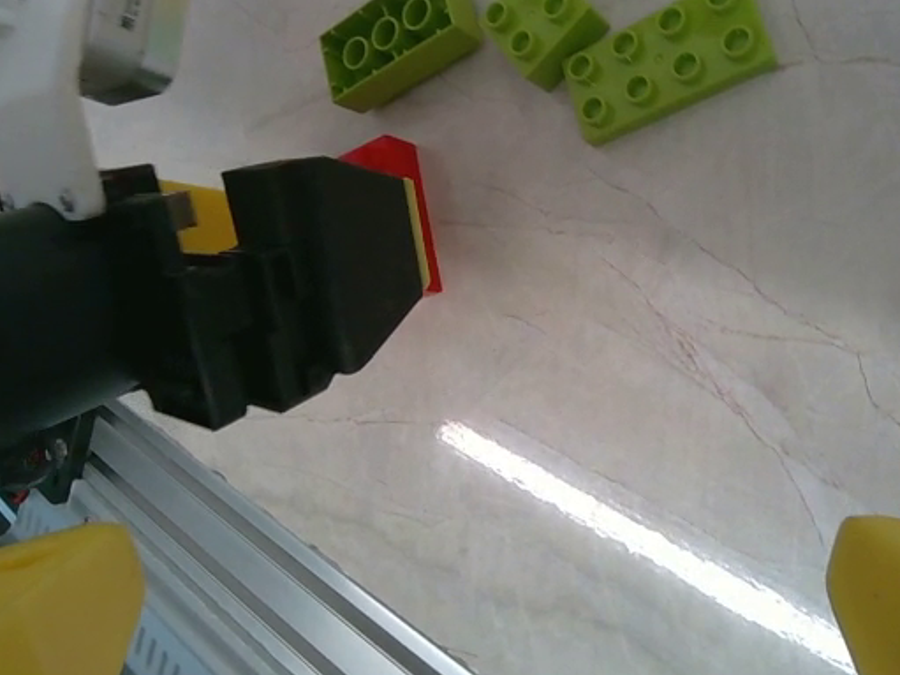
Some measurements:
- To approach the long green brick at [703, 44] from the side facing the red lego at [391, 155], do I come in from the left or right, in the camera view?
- Left
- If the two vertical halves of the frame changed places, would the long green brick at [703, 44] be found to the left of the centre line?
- Yes
